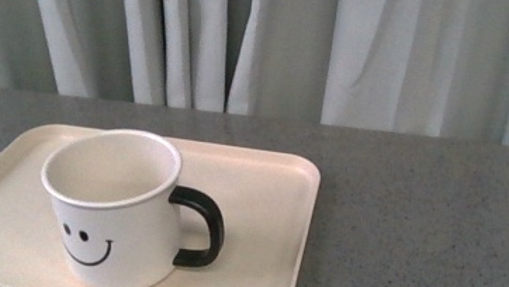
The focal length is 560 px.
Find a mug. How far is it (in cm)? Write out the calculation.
Pixel: (110, 182)
Edge pixels: (108, 131), (158, 280)
Span in pixels = sqrt((158 - 108)^2 + (280 - 131)^2) = 157 px
True span ≈ 11.6 cm
Distance = focal length * true span / span in pixels = 560 * 11.6 / 157 = 41.4 cm
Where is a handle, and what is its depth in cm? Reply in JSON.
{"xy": [186, 196], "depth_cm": 37.1}
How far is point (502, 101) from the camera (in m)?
0.570
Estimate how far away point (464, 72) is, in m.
0.549
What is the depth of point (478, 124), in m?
0.590
